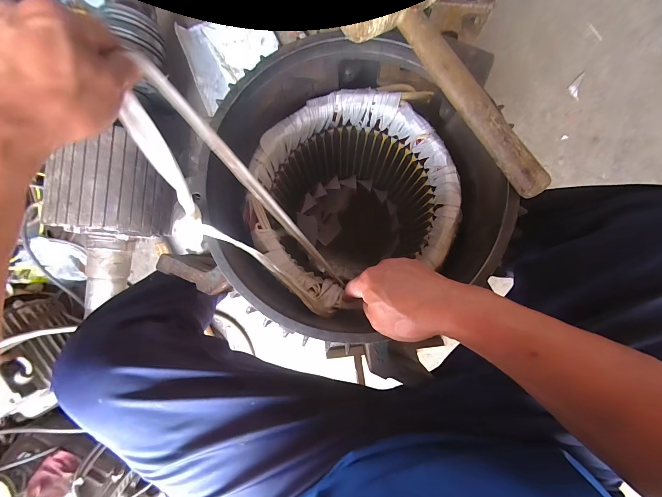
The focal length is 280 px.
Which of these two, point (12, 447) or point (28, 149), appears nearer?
point (28, 149)

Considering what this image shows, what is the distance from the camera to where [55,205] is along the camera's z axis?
553 millimetres

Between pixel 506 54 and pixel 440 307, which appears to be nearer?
pixel 440 307

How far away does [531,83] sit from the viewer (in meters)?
0.765

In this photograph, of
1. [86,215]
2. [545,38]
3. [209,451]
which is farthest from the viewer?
[545,38]

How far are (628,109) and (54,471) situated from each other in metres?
1.603

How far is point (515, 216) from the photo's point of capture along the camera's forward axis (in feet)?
0.993

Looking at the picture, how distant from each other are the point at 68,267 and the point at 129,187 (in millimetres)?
356

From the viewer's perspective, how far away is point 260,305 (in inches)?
12.07

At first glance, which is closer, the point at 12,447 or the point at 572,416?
the point at 572,416

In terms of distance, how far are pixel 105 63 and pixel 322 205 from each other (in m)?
0.576

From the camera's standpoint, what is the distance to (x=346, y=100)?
1.304ft

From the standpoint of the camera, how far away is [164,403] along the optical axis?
0.990 ft

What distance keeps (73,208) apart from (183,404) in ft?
1.587

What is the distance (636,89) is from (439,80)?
84.8cm

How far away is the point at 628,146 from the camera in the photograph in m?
0.735

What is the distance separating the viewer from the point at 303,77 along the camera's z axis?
1.232 feet

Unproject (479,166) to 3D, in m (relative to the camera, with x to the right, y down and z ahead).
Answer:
(0.189, -0.104, 0.363)

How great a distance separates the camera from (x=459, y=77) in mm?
286

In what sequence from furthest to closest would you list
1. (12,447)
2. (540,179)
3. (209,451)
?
(12,447) → (209,451) → (540,179)

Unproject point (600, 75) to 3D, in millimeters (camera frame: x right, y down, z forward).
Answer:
(699, -449, 739)

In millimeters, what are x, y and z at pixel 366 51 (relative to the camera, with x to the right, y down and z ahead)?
(43, -238, 343)

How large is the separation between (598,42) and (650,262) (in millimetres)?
831
